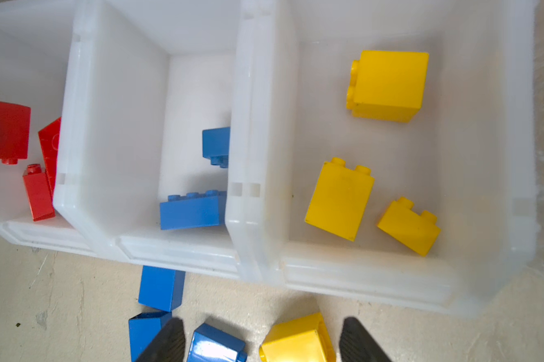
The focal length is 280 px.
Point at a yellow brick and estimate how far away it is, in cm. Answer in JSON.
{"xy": [415, 230], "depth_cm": 17.2}
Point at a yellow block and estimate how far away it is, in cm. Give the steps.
Position in the image: (345, 186)
Endpoints: (315, 189), (365, 206)
Apparent size = √((365 − 315)² + (206 − 189)²) = 53 px
True size ≈ 3.1 cm
Depth = focal length × true size / apparent size = 280 × 3.1 / 53 = 16.4 cm
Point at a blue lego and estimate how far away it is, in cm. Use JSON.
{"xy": [216, 354], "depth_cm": 20.7}
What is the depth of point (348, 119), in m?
0.203
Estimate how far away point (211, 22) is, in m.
0.198
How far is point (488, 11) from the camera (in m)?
0.127
